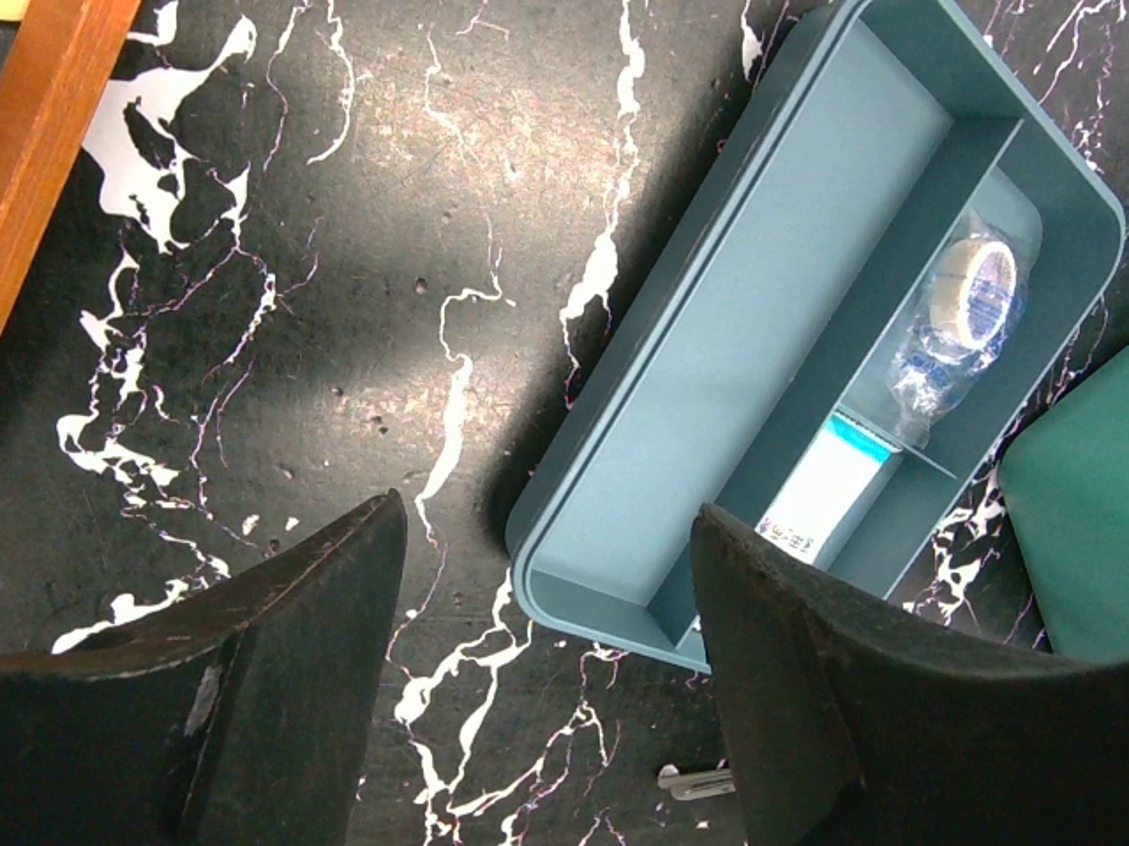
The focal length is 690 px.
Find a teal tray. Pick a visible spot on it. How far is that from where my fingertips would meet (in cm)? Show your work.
Where the fingertips would meet: pixel (543, 515), depth ≈ 14.9 cm
Teal tray: pixel (884, 127), depth ≈ 22.3 cm
Forward = object depth − fingertip depth = 22.3 − 14.9 = 7.4 cm
Right of the fingertips ≈ 11.0 cm
Down from the fingertips ≈ -11.7 cm
Straight-line distance = √(forward² + right² + down²) = √(7.4² + 11.0² + (-11.7)²) = 17.7 cm
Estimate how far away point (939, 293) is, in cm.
24.0
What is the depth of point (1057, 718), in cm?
4.5
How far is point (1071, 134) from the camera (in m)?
0.252
